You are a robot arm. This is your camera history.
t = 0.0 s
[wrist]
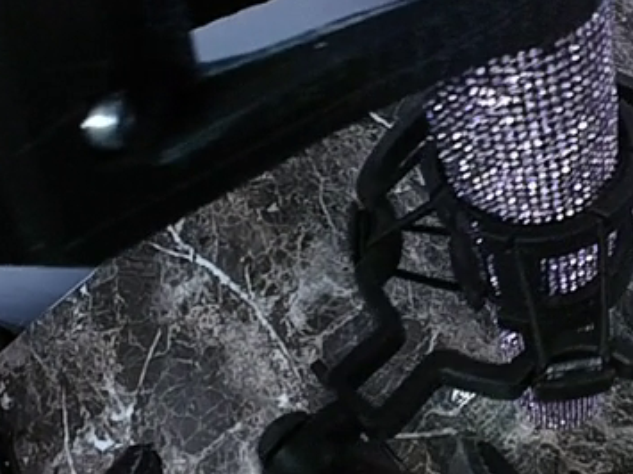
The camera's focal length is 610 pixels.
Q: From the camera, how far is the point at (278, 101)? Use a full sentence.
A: Along the camera's viewing axis, the point at (278, 101) is 7.1 cm out.
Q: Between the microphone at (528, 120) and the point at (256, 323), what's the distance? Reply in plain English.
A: Straight-line distance, the microphone at (528, 120) to the point at (256, 323): 29.5 cm.
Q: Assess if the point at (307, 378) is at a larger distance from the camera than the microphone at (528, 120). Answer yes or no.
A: Yes
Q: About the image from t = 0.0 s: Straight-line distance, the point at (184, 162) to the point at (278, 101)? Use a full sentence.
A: The actual distance between the point at (184, 162) and the point at (278, 101) is close to 1.3 cm.
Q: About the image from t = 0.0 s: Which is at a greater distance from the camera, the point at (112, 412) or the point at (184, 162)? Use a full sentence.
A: Looking at the point at (112, 412) and the point at (184, 162), the one further back is the point at (112, 412).
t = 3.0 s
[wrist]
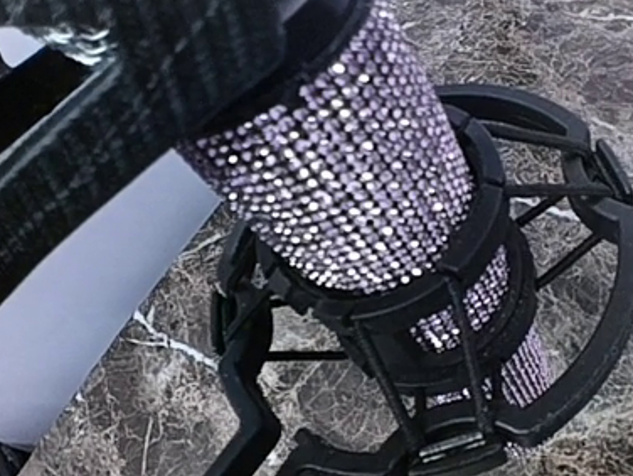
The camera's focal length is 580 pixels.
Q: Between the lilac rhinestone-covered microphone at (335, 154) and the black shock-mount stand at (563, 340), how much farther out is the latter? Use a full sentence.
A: The depth of the black shock-mount stand at (563, 340) exceeds that of the lilac rhinestone-covered microphone at (335, 154) by 19.4 cm.
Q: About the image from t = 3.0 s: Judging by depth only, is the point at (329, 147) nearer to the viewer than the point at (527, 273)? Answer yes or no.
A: Yes
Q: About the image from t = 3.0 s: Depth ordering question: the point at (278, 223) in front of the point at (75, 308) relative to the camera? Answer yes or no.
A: Yes
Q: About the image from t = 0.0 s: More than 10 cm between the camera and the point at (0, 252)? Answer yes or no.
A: No
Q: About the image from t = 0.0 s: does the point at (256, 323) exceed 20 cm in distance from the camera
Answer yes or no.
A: Yes
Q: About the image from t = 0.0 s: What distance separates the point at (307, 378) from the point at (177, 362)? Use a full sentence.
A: Measured in 3D, the distance from the point at (307, 378) to the point at (177, 362) is 9.2 cm.
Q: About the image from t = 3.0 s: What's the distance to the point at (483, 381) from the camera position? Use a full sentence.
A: The photo places the point at (483, 381) at a depth of 10.5 cm.
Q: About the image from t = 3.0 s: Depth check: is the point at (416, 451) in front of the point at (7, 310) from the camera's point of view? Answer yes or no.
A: Yes
